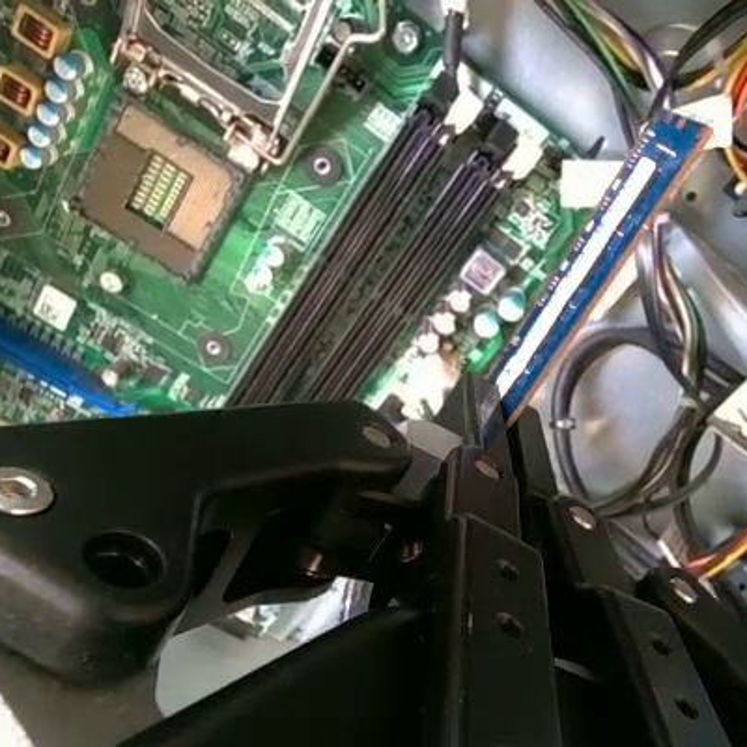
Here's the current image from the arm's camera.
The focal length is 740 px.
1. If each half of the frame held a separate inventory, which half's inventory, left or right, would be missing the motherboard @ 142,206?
Right.
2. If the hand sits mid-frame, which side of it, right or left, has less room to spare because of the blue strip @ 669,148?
Right.
